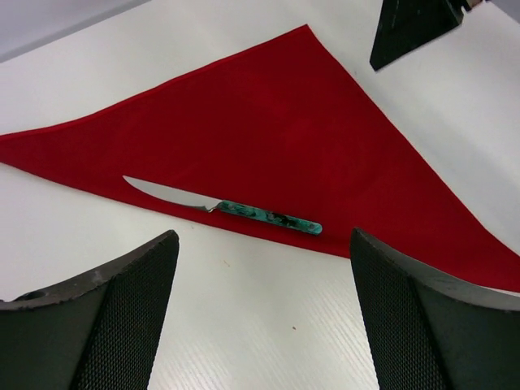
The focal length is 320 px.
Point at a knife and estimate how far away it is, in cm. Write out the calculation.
Location: (174, 195)
Opposite edges: (130, 185), (321, 231)
Size in the image = sqrt((321 - 130)**2 + (231 - 185)**2) = 196 px
Actual size ~ 23.0 cm
Depth = focal length * actual size / size in the image = 320 * 23.0 / 196 = 37.6 cm
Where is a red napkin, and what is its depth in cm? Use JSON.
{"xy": [270, 127], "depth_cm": 41.6}
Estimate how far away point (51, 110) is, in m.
0.420
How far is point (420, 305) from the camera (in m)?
0.082
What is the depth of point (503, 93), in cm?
45.2
